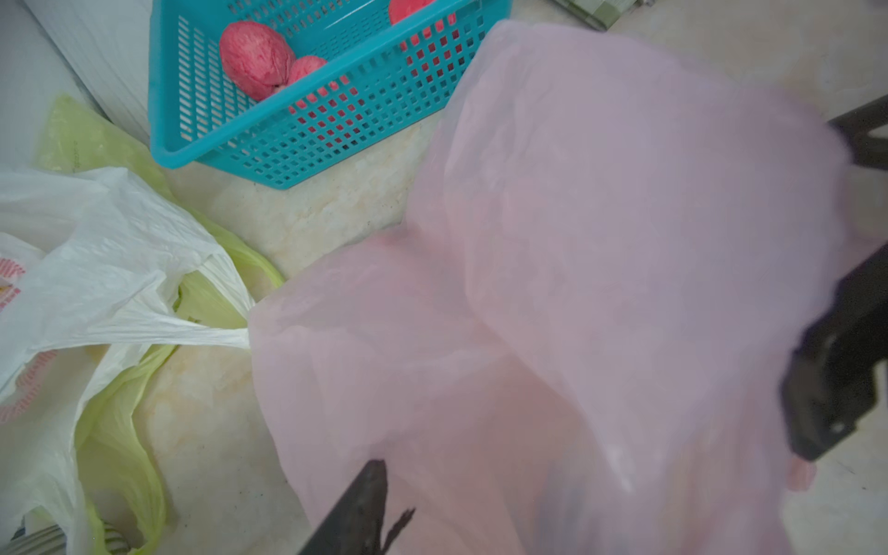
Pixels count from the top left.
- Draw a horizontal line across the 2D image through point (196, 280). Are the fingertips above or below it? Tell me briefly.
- The fingertips appear below point (196, 280) in the 2D image.
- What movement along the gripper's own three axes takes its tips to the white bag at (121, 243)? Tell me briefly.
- 267 mm left, 8 mm up and 178 mm forward.
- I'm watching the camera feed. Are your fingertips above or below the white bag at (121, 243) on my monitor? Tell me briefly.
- In the image, the fingertips are below the white bag at (121, 243).
